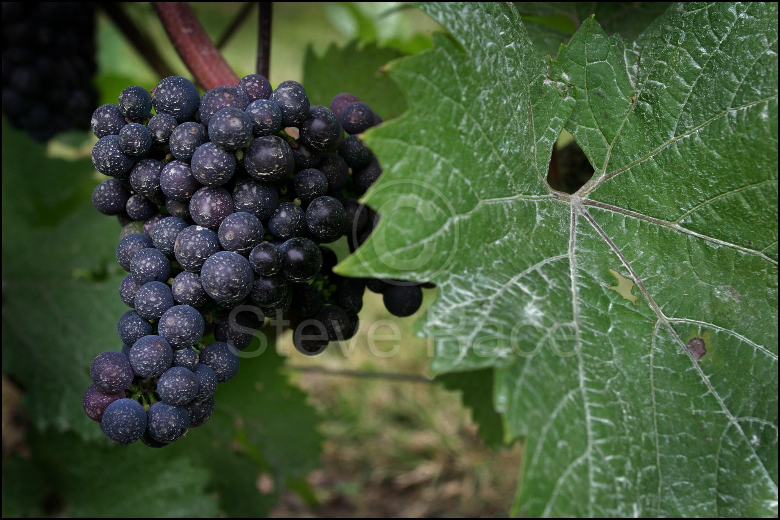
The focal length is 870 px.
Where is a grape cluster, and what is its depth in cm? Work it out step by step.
Pixel: (226, 240)
Endpoints: (129, 442), (295, 84)
Apparent size = √((295 - 129)² + (442 - 84)²) = 395 px
Physical size ≈ 10.8 cm
Depth = focal length · physical size / apparent size = 870 · 10.8 / 395 = 23.8 cm
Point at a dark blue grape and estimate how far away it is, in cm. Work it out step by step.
Pixel: (227, 278)
Endpoints: (216, 253), (238, 304)
Apparent size = √((238 - 216)² + (304 - 253)²) = 56 px
Physical size ≈ 1.5 cm
Depth = focal length · physical size / apparent size = 870 · 1.5 / 56 = 23.3 cm
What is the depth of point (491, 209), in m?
0.239
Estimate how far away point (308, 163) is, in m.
0.246
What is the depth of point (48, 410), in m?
0.334
